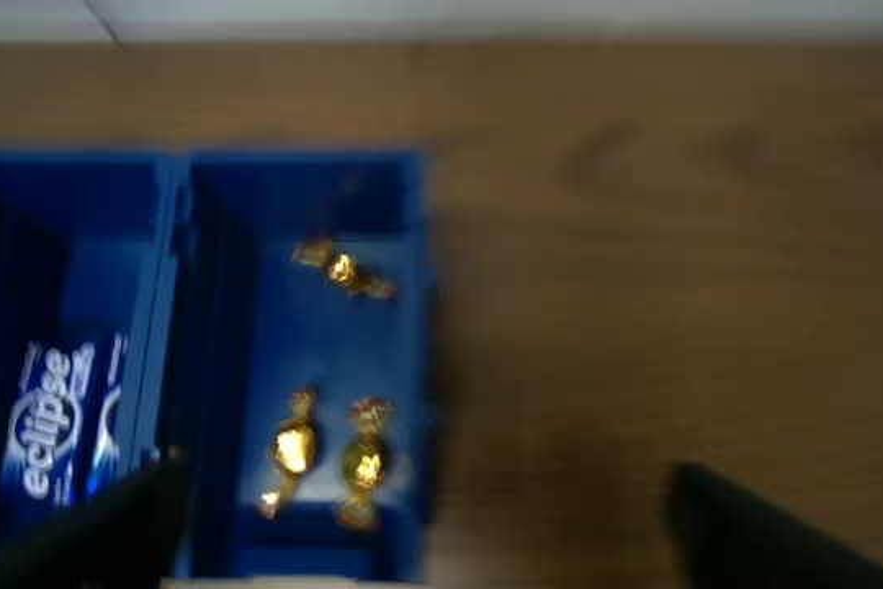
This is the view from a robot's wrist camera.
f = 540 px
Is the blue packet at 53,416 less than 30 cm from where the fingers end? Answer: Yes.
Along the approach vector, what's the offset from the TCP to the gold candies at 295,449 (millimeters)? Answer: The gold candies at 295,449: 114 mm.
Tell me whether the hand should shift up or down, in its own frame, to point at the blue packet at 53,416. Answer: For pointing at the blue packet at 53,416, the required vertical shift in the tool frame is down.
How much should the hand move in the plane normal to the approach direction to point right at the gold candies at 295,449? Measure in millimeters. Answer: It's 68 mm to the left and 107 mm down.
